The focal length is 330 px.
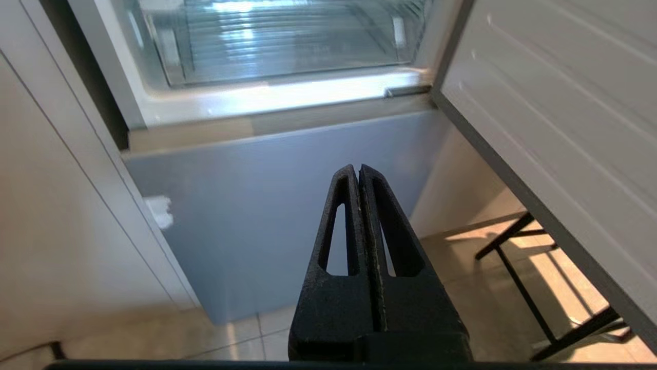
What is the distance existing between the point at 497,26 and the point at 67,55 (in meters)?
0.611

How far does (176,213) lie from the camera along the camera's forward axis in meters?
0.632

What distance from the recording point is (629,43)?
32.9 centimetres

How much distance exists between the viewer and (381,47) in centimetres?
62.2

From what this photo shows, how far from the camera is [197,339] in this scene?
3.572ft

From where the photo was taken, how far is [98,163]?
0.600 m

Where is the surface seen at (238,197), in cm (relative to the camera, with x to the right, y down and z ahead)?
(-17.8, 2.2, 65.8)

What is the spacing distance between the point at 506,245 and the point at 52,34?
5.242 ft

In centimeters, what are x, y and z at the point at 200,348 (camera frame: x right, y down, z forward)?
(-41.6, 52.5, 107.3)

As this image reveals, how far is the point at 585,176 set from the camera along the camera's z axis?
15.68 inches

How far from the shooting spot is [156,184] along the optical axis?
0.567 m

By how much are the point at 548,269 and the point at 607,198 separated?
1229 millimetres

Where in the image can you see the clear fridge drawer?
[287, 41]

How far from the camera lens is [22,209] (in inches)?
24.23

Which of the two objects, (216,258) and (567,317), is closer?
(216,258)

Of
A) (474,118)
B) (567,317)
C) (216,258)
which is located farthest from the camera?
(567,317)

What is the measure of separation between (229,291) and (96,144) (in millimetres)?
528

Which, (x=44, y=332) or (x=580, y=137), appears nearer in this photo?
(x=580, y=137)
